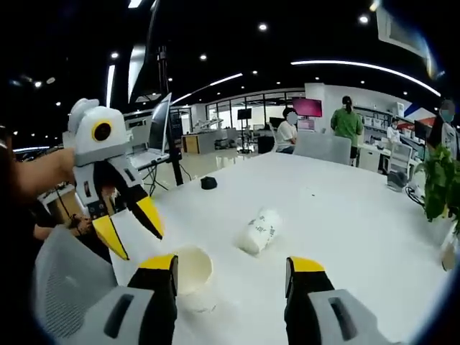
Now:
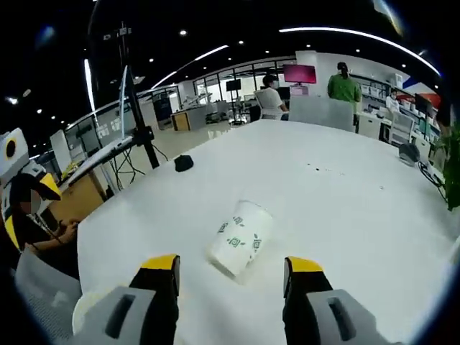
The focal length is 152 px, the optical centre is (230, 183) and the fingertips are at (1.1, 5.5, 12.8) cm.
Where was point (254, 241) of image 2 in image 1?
[270, 230]
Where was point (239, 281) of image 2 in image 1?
[259, 256]
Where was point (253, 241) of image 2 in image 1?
[271, 230]
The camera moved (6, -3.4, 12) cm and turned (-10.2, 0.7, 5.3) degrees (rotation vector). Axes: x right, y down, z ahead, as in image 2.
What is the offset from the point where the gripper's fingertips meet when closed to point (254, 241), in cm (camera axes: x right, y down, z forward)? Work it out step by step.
Match in image 1: (270, 230)
Lens distortion: small
Corrected for the turn = (270, 230) rotated by (10.2, -0.7, -5.3) degrees = (269, 198)
Shift in y = 198 - 241 = -43 px
Pixels from centre = 198 - 183 = 15 px
Depth = (focal length × move down - pixels from centre × move ahead) / shift = (152 × (-3.4) - 15 × 12) / (-43) = (-516.8 - 180) / (-43) = -696.8 / (-43) = 16.2 cm
Right of the camera ≈ 2.7 cm
Down from the camera ≈ 6.6 cm
From the fingertips = (right, down, depth) - fingertips = (2.7, 6.6, 16.2) - (1.1, 5.5, 12.8) = (1.6, 1.1, 3.4) cm
Between the fingers? no
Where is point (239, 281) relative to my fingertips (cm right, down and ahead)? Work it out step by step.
Match in image 1: (259, 256)
Lens distortion: too large to triangulate
Depth by eye ≈ 16.8 cm
Right of the camera ≈ 1.2 cm
Down from the camera ≈ 12.9 cm
From the fingertips = (right, down, depth) - fingertips = (1.2, 12.9, 16.8) - (1.1, 5.5, 12.8) = (0.1, 7.4, 4.0) cm
Between the fingers? no
